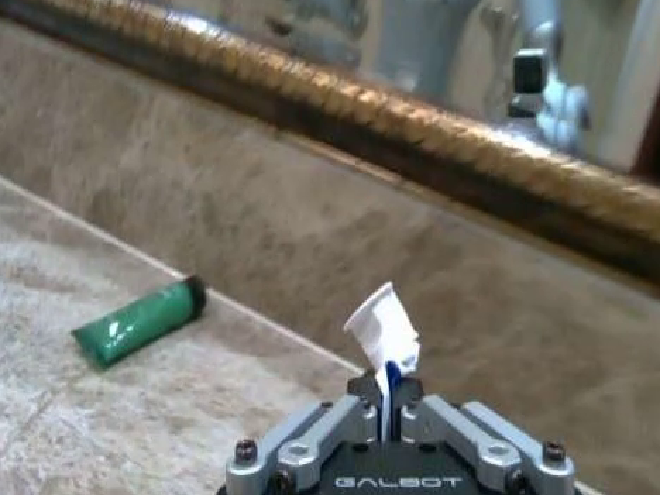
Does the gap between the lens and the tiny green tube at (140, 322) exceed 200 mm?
Yes
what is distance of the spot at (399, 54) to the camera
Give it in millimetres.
~1126 mm
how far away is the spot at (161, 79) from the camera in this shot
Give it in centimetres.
~41.9 cm
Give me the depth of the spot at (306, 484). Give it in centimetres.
~12.4 cm
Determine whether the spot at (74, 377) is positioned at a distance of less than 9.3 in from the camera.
No
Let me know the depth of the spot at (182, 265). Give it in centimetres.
~44.9 cm
